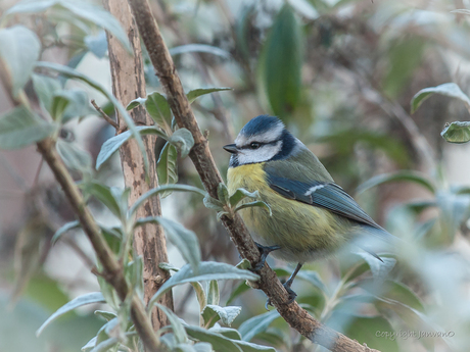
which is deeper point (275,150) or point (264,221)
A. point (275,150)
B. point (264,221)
A. point (275,150)
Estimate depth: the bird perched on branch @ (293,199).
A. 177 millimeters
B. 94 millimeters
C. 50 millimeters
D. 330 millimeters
D. 330 millimeters
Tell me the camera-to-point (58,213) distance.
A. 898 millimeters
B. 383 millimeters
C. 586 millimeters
B. 383 millimeters
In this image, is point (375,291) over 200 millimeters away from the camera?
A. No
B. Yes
B. Yes
